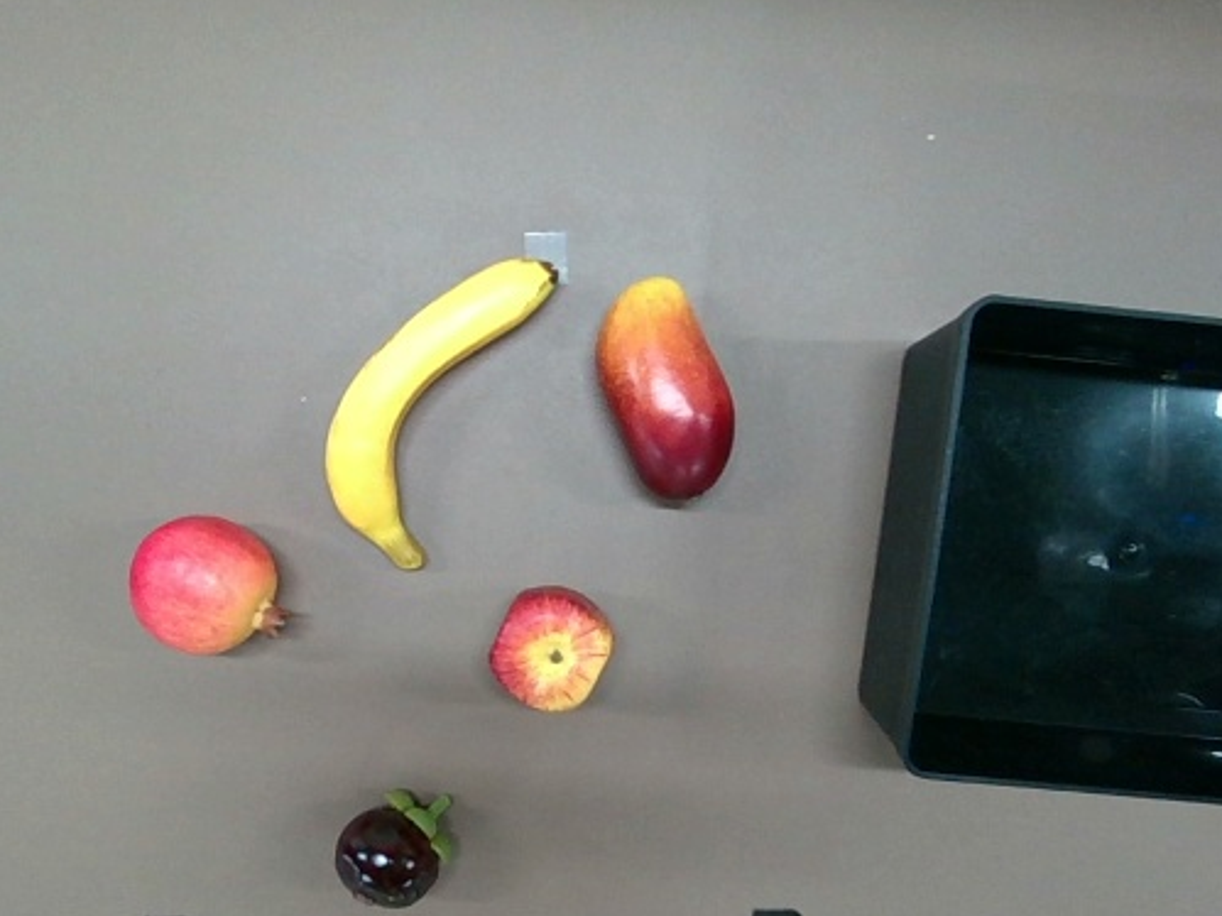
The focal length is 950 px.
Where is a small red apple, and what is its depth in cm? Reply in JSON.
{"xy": [554, 645], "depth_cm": 51.4}
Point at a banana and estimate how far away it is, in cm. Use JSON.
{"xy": [498, 297], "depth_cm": 51.3}
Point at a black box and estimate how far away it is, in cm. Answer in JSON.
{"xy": [1093, 615], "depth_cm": 57.1}
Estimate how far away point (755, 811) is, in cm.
58.8
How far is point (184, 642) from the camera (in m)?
0.52
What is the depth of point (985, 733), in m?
0.55
